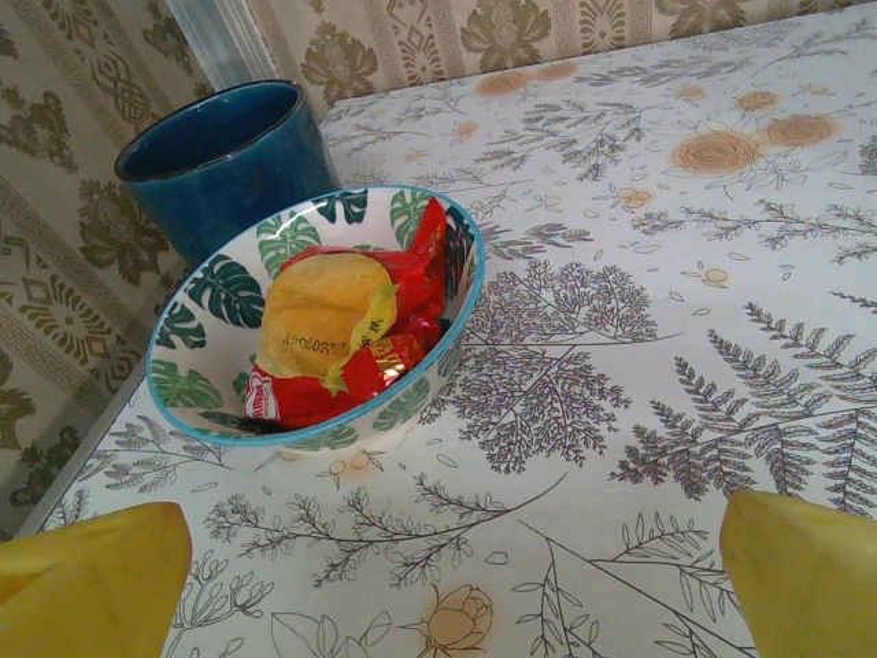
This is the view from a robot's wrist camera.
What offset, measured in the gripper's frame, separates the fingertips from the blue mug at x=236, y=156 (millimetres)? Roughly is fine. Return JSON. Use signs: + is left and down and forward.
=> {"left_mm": 84, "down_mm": -42, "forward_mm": 148}
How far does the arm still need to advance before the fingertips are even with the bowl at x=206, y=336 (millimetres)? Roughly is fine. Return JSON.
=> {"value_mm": 113}
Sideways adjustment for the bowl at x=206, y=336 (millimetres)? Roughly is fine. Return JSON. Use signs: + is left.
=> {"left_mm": 93}
